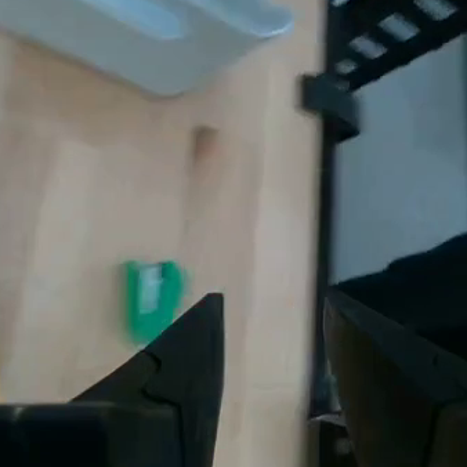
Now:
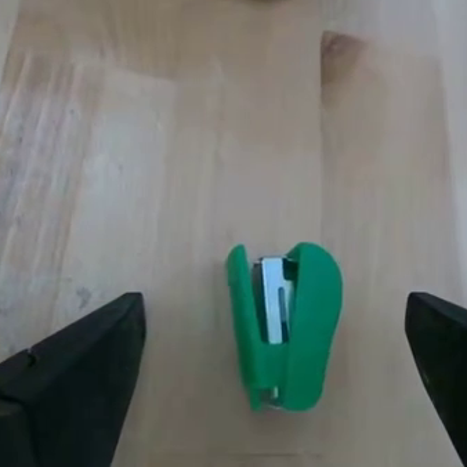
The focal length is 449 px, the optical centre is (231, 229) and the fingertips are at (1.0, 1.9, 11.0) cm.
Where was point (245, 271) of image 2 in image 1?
[133, 276]
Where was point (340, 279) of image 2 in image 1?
[182, 282]
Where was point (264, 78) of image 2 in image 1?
[156, 152]
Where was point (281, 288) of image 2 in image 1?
[152, 286]
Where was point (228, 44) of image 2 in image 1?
[136, 128]
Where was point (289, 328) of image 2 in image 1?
[154, 308]
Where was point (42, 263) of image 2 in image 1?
[15, 259]
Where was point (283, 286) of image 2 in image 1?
[153, 286]
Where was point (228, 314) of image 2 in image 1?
[123, 299]
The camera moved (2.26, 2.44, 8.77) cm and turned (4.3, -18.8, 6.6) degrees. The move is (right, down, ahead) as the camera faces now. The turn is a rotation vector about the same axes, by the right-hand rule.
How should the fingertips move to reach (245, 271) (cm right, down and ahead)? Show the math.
Match in image 1: (133, 276)
Lens distortion: small
With the camera's turn undone = (133, 276) rotated by (-4.3, 18.8, -6.6) degrees = (290, 312)
Parallax in x = 290 - 245 = 45 px
Pixels from centre = 290 - 231 = 59 px
Depth = (focal length * move right - pixels from centre * move ahead) / parallax = (449 * 2.26 - 59 * 8.77) / 45 = (1014.74 - 517.43) / 45 = 497.31 / 45 = 11.1 cm
Right of the camera = (x - centre x) * depth / focal length = (245 - 231) * 11.1 / 449 = 0.3 cm
Down from the camera = (y - centre y) * depth / focal length = (271 - 229) * 11.1 / 449 = 1.0 cm
Offset = (right, down, depth) - fingertips = (0.3, 1.0, 11.1) - (1.0, 1.9, 11.0) = (-0.7, -0.9, 0.1) cm
Between the fingers? yes
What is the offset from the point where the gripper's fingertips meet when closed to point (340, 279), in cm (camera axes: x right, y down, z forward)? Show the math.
Match in image 1: (182, 282)
Lens distortion: small
With the camera's turn undone = (182, 282) rotated by (-4.3, 18.8, -6.6) degrees = (340, 315)
Parallax in y = 315 - 279 = 36 px
Pixels from centre = 315 - 229 = 86 px
Depth = (focal length * move down - pixels from centre * move ahead) / parallax = (449 * 2.44 - 86 * 8.77) / 36 = (1095.56 - 754.22) / 36 = 341.34 / 36 = 9.5 cm
Right of the camera = (x - centre x) * depth / focal length = (340 - 231) * 9.5 / 449 = 2.3 cm
Down from the camera = (y - centre y) * depth / focal length = (279 - 229) * 9.5 / 449 = 1.1 cm
Offset = (right, down, depth) - fingertips = (2.3, 1.1, 9.5) - (1.0, 1.9, 11.0) = (1.3, -0.8, -1.5) cm
Between the fingers? maybe
